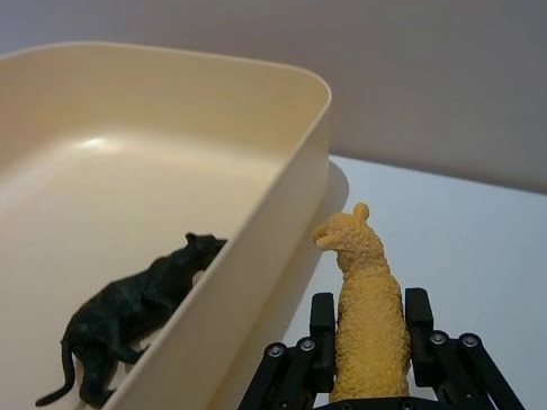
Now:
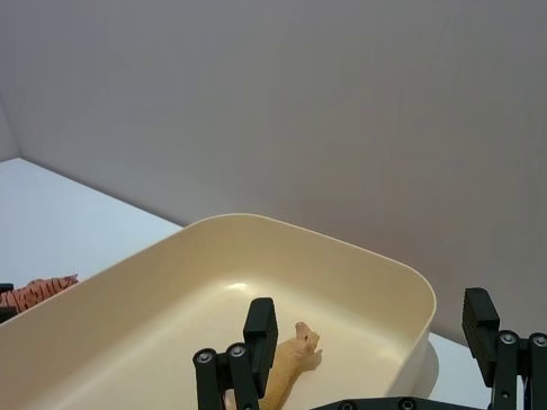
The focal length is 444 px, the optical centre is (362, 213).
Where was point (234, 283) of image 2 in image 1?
[88, 140]
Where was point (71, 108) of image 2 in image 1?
out of view
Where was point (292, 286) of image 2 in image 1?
[158, 132]
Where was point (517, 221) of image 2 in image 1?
out of view
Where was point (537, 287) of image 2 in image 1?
[445, 71]
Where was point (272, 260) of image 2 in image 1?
[130, 102]
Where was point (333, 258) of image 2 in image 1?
[202, 79]
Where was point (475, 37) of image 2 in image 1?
out of view
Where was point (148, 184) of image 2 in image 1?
out of view
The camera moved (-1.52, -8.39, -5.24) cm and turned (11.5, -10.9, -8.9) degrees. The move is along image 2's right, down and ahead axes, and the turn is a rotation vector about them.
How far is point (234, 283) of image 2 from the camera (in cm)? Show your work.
Match in image 1: (88, 140)
Lens distortion: small
Without the rotation = (88, 140) rotated by (-11.5, 10.9, 8.9) degrees = (203, 201)
Shift in y = 201 - 283 = -82 px
Pixels from centre = 201 - 213 = -12 px
Depth = (focal length · move down - pixels from centre · move ahead) / shift = (444 · (-8.39) - (-12) · (-5.24)) / (-82) = (-3725.16 - 62.88) / (-82) = -3788.04 / (-82) = 46.2 cm
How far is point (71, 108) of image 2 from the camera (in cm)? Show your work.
Match in image 1: out of view, so can't triangulate
Estimated depth ≈ 60.2 cm
